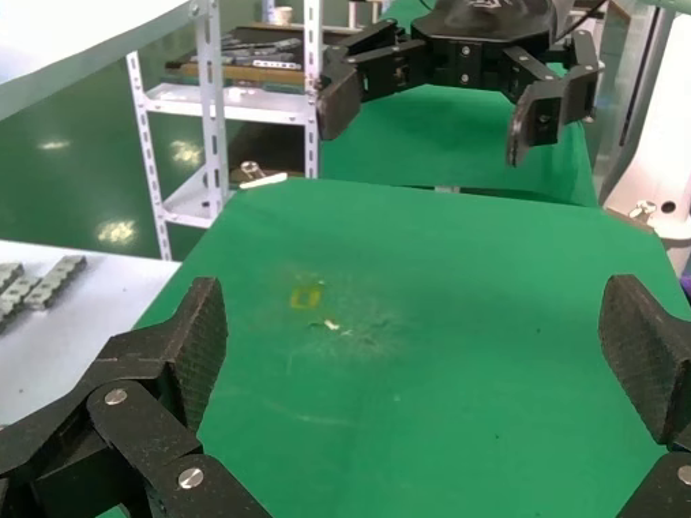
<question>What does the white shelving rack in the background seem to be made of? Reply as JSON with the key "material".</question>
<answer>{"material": "metal"}</answer>
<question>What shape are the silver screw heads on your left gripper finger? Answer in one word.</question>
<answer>Round</answer>
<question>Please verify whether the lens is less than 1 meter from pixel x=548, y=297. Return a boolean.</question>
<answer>true</answer>
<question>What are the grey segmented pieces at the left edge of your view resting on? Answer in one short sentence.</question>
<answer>They are resting on a white surface.</answer>
